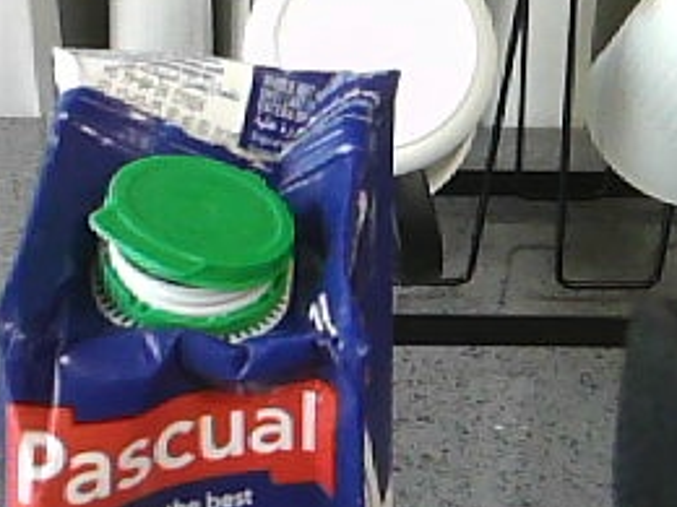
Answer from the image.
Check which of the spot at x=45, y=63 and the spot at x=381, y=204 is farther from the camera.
The spot at x=45, y=63.
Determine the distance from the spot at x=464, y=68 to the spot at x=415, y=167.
36 mm.
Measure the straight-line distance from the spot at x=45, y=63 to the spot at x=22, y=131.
37 mm.
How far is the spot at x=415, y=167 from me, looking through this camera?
419 mm.
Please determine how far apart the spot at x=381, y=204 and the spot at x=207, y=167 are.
30 mm.
